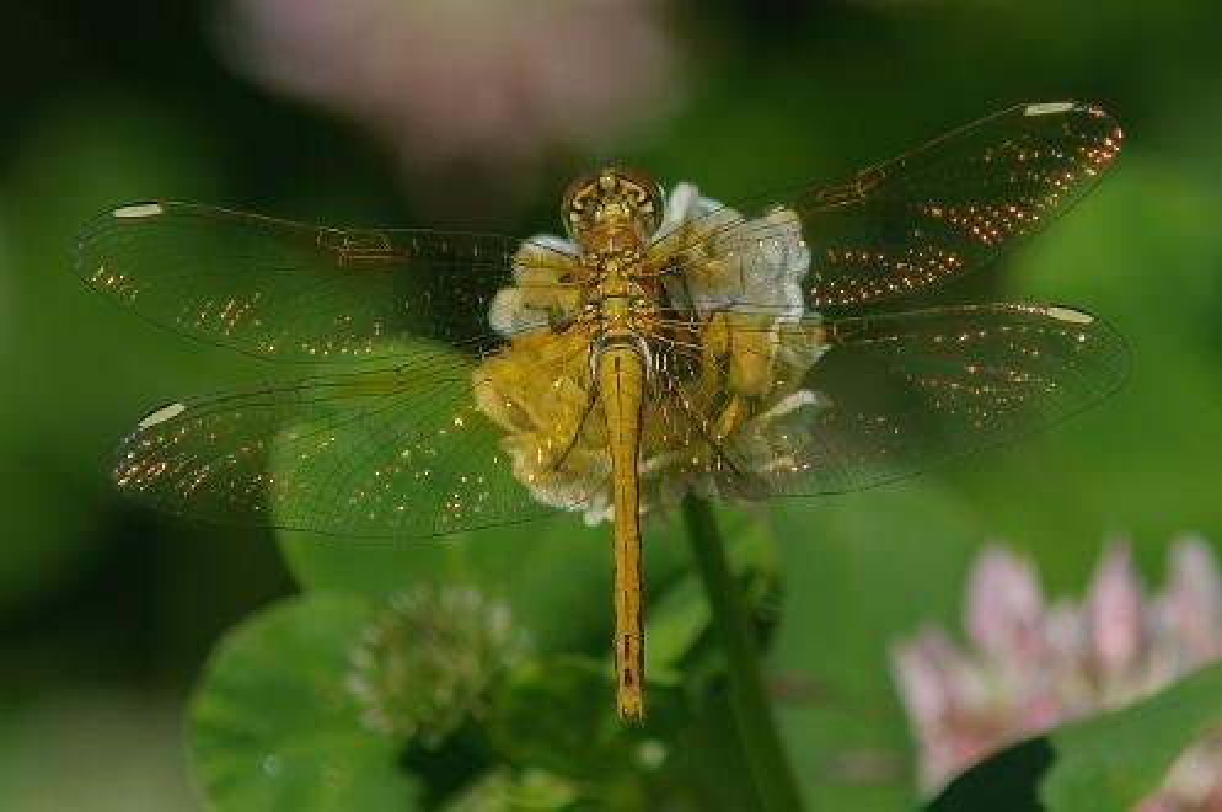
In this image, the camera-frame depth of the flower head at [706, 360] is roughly 214 mm.
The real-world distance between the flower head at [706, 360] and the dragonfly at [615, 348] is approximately 8 mm.
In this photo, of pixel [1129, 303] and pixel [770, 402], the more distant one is pixel [1129, 303].
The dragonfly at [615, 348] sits 219 mm from the camera.
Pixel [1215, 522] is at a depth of 268 mm.
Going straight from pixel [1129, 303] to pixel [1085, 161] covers 57 mm.
